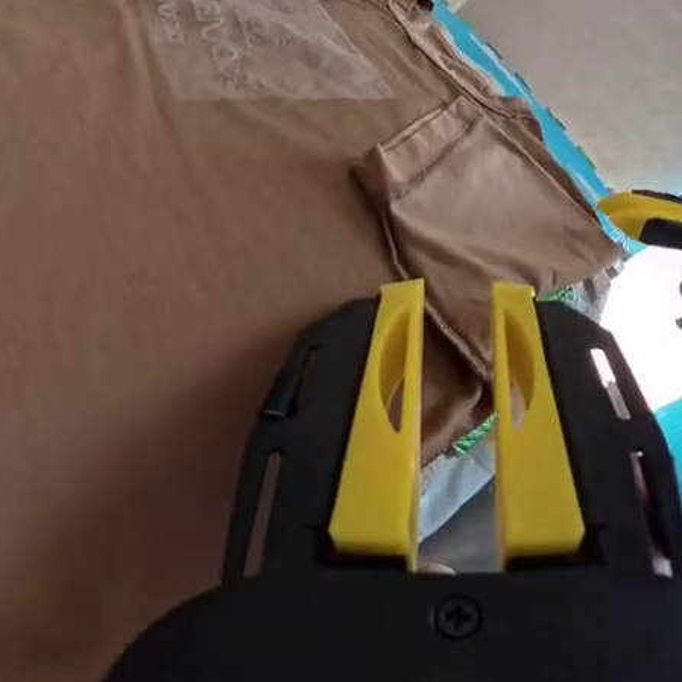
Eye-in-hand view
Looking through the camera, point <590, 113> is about 1.12 m away.
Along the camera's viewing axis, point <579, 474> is 0.07 m out.
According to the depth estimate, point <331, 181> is 0.23 m from the camera.
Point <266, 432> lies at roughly 0.09 m from the camera.
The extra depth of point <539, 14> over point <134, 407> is 0.94 m.
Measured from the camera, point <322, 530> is 0.07 m away.
